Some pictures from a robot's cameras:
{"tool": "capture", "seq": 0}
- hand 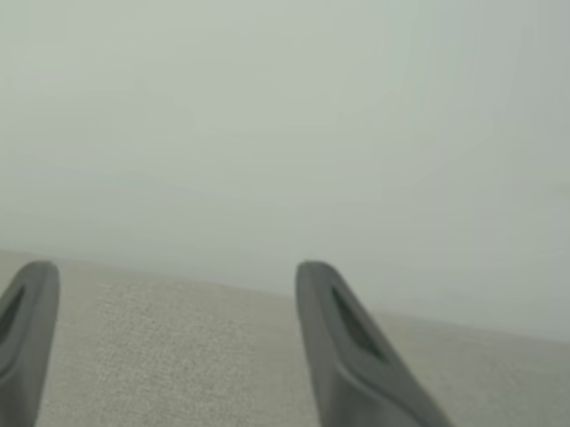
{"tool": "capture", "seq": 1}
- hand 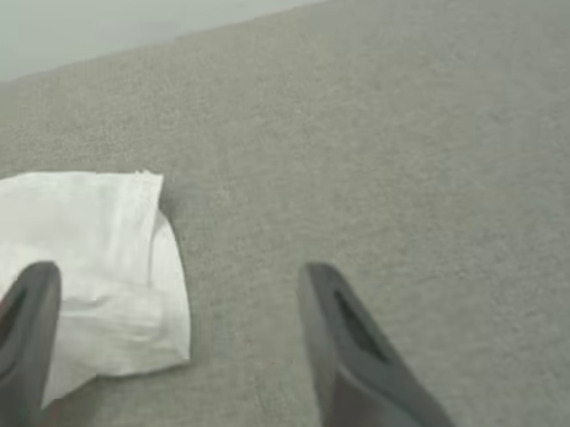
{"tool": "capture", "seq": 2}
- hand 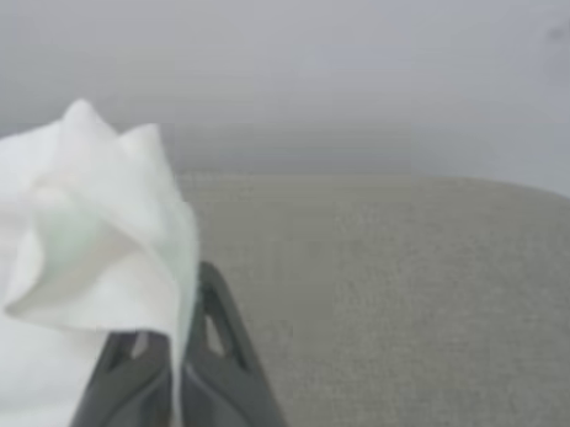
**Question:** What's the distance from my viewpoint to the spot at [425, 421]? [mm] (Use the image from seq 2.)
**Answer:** About 299 mm.

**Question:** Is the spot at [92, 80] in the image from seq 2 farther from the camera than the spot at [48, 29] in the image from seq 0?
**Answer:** No.

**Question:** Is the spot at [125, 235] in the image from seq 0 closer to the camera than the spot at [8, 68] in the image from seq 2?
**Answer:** No.

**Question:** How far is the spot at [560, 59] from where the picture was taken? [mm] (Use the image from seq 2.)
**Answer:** About 513 mm.

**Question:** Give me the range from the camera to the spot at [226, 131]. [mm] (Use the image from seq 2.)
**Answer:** About 522 mm.

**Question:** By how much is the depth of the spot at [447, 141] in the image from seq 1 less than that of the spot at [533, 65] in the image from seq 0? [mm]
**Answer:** 246 mm.

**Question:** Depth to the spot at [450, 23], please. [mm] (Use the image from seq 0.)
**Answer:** About 543 mm.

